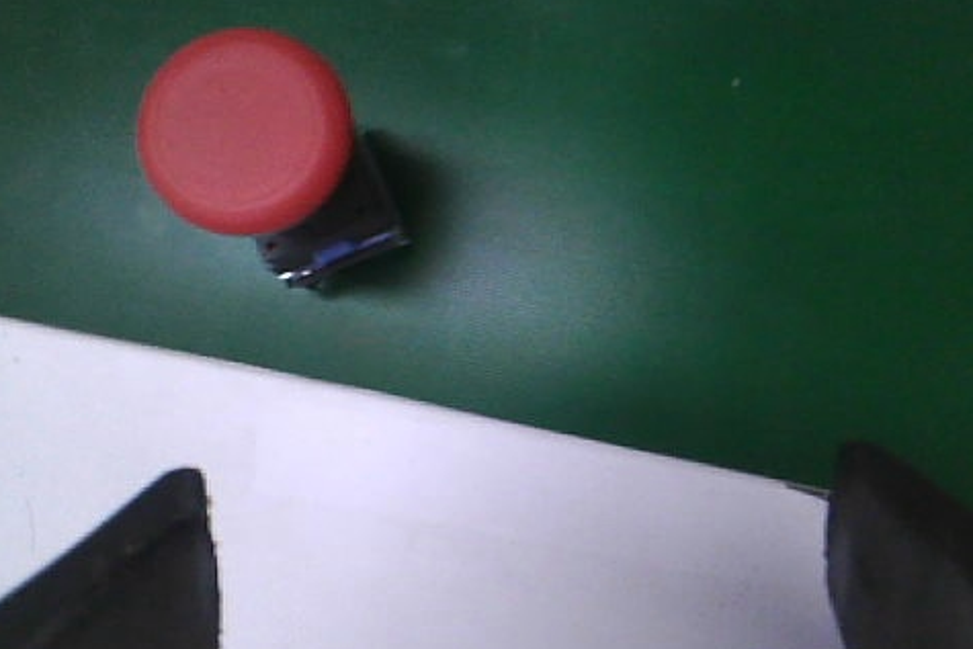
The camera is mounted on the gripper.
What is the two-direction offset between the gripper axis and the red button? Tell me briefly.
5.2 cm left and 2.9 cm up should do it.

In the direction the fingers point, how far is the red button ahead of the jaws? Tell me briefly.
That'd be 8.0 cm.

